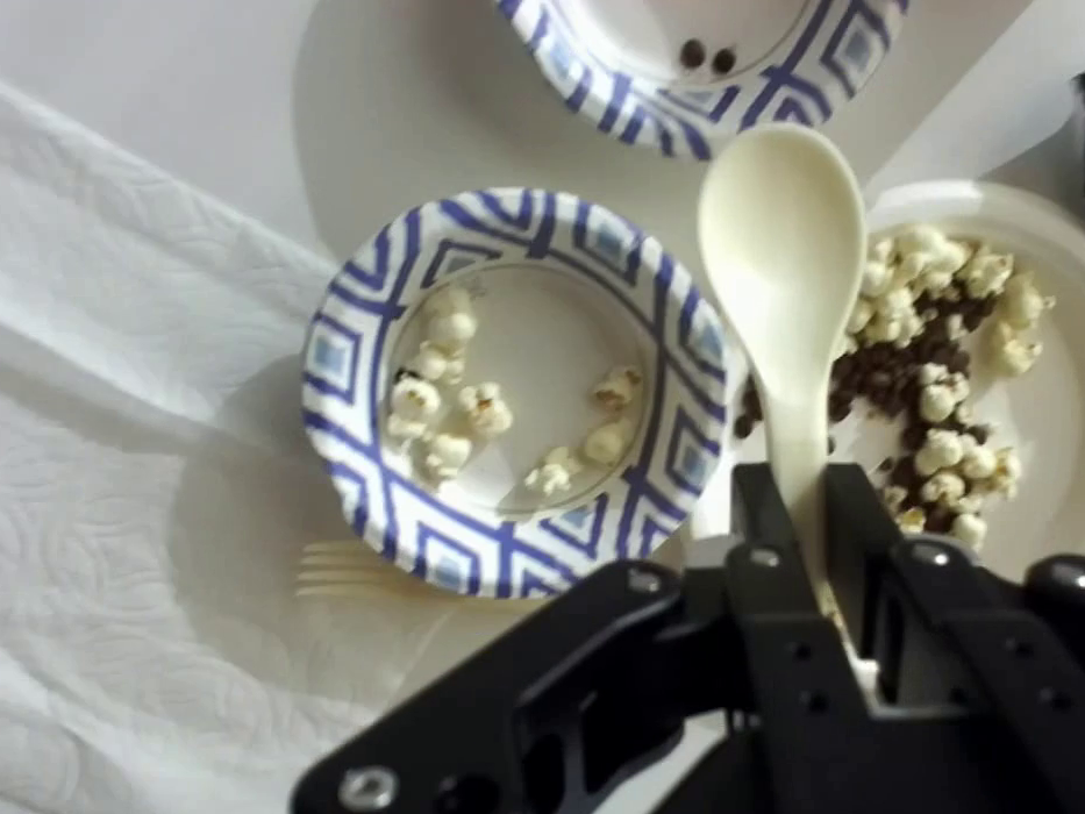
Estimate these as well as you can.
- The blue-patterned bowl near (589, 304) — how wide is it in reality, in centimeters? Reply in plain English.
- To fit around the blue-patterned bowl near (589, 304), the fingers should spread 14.7 centimeters.
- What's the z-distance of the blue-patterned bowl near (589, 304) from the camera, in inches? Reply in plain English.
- The z-distance from the camera to the blue-patterned bowl near (589, 304) is 12.9 inches.
